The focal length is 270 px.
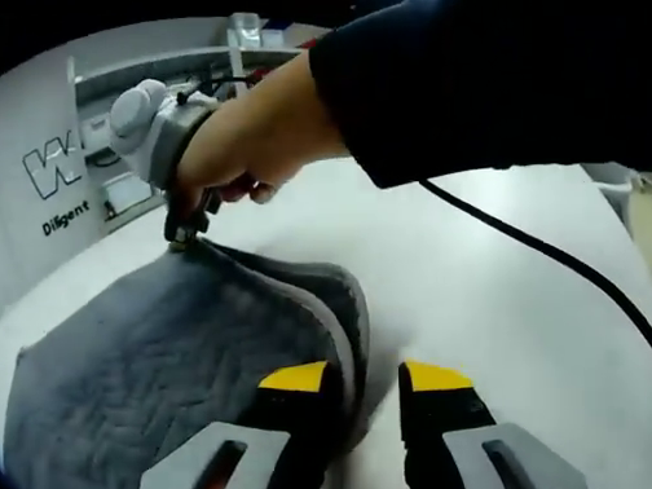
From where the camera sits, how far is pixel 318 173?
0.625 metres

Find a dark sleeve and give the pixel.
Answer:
[511, 62]

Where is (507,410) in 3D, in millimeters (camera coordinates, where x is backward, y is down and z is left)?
(-82, 73, -75)

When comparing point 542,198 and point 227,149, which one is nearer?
point 227,149

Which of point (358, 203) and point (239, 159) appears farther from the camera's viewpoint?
point (358, 203)

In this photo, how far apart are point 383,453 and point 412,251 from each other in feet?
0.544

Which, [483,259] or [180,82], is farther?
[180,82]

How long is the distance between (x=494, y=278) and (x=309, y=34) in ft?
14.810

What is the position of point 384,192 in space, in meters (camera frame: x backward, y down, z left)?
(-0.392, -0.077, -0.085)

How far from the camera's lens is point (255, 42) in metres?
2.116

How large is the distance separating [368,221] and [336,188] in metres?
0.182

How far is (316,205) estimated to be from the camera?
0.407 meters

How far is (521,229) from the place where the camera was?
20.8cm

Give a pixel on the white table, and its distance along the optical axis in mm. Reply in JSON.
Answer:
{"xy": [511, 321], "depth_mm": 125}

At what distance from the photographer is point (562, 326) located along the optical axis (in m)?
0.106

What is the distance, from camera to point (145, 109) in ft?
0.526

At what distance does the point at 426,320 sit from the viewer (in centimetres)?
15.0

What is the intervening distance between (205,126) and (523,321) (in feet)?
0.795

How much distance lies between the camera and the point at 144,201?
1.917m
